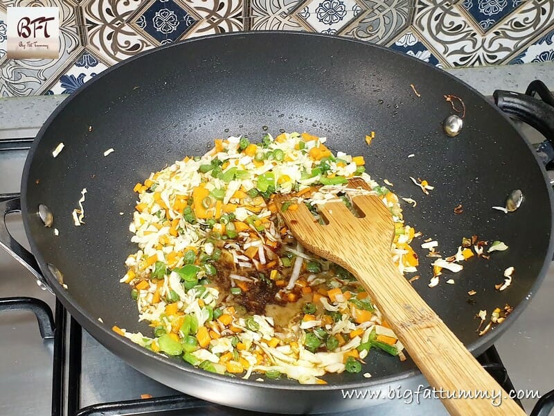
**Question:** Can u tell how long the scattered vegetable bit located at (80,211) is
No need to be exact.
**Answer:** 2 cm

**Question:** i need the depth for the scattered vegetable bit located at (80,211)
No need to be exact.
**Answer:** 51 cm

